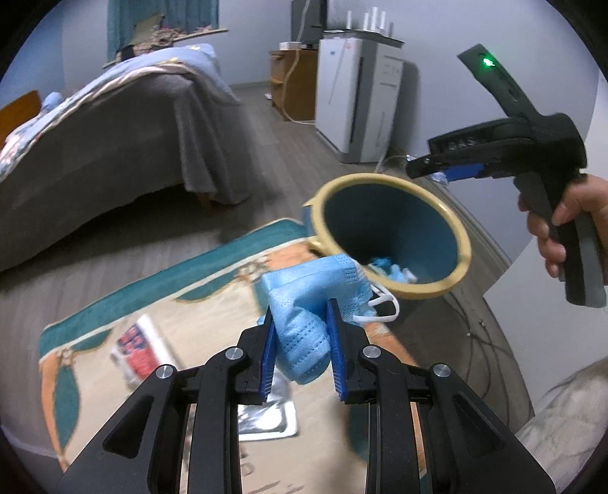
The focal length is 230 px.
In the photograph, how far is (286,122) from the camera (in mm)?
1356

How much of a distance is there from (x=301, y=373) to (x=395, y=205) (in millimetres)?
412

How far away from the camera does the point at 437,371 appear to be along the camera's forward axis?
6.6cm

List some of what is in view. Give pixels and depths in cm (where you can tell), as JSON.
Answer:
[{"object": "patterned rug", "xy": [76, 380]}, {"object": "silver foil pack", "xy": [266, 420], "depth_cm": 17.5}, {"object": "bed", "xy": [114, 125]}, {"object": "white appliance", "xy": [357, 99], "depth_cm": 76.7}, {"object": "bin", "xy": [462, 243], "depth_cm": 31.1}, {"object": "crumpled blue face mask", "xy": [308, 304], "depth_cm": 11.8}]

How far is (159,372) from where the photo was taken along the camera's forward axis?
0.208ft

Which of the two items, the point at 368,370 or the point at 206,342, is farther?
the point at 206,342

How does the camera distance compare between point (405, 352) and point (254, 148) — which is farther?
point (254, 148)

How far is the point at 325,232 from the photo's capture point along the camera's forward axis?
30.5 centimetres

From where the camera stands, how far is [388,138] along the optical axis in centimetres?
94.2

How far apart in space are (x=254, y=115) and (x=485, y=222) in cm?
158.4

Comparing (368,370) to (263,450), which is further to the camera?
(263,450)

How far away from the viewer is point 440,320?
1.641 ft

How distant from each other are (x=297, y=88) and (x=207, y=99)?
966mm

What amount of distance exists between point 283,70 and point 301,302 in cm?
152.3

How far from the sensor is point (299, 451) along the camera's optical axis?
0.161 m

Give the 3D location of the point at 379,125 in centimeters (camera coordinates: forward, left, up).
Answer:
(87.7, -32.9, 54.8)

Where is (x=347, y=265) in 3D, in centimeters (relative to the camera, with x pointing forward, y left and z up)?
(13.4, -2.5, -0.9)

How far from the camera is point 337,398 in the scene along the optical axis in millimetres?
196
